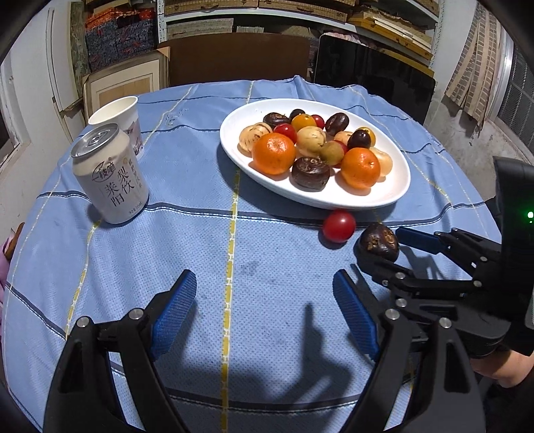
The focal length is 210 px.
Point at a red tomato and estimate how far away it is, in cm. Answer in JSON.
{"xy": [340, 224], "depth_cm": 16.8}
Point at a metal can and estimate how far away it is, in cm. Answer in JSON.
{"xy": [106, 170], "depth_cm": 13.0}
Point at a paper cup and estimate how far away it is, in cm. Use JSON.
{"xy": [121, 112], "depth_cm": 17.0}
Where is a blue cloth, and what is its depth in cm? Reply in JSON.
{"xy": [297, 372], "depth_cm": 11.6}
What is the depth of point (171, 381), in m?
0.102
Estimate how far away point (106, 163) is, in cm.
12.7
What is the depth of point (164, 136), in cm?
27.8
